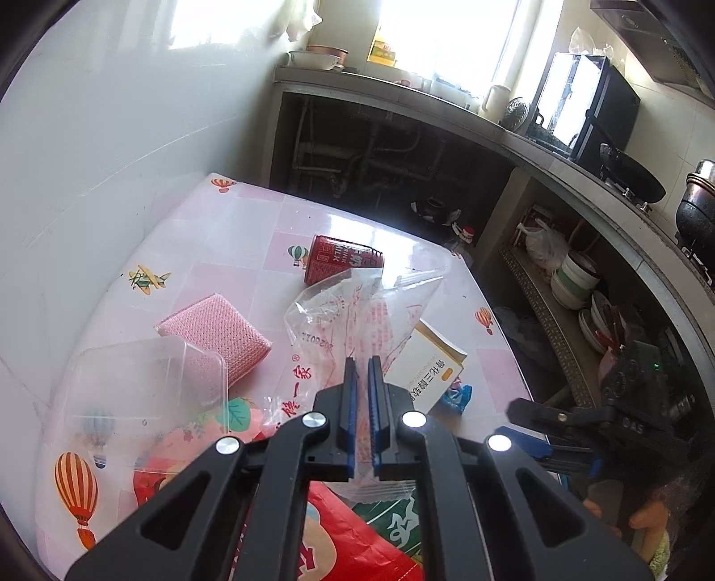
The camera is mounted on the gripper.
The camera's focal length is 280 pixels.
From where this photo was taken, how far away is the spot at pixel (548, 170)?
around 0.636 meters
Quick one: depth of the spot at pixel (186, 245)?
around 0.346 meters
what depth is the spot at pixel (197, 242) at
around 0.356 meters
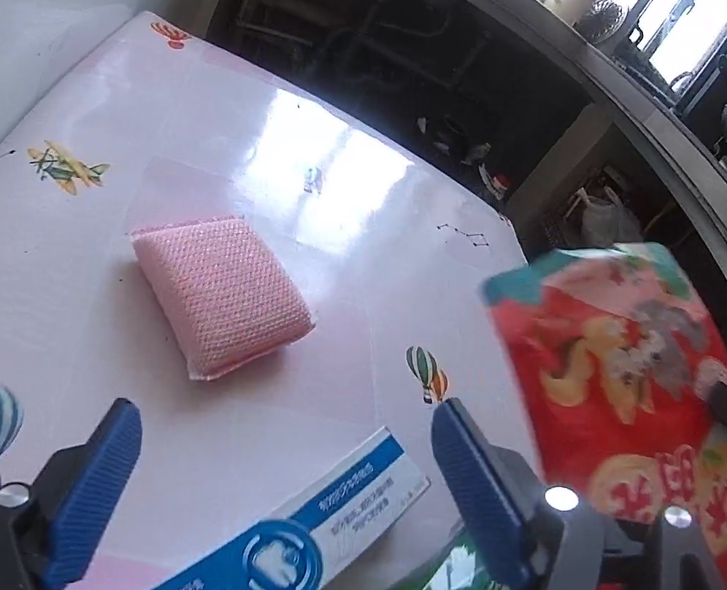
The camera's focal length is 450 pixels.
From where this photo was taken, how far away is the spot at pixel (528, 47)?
around 1.191 meters
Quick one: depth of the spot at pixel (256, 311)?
around 0.259 meters
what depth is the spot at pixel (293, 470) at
around 0.239 meters
